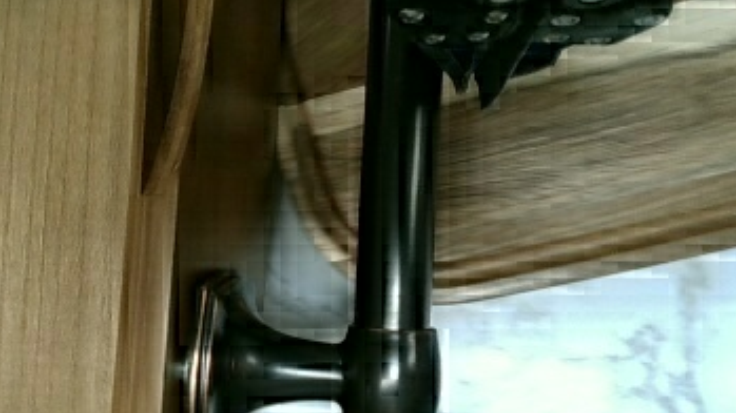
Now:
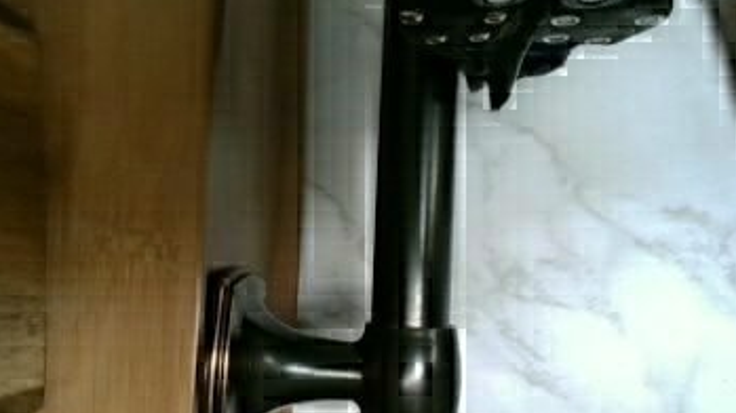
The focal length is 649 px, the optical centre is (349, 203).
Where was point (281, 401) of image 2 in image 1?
moved
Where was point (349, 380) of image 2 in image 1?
moved
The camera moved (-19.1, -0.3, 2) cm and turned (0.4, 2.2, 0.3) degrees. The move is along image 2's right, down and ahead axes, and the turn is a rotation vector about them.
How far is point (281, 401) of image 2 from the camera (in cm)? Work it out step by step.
In image 1: it moved, so can't triangulate
Depth by eye ≈ 15.8 cm
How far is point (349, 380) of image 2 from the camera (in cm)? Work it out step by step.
In image 1: it moved, so can't triangulate
Depth by eye ≈ 16.1 cm
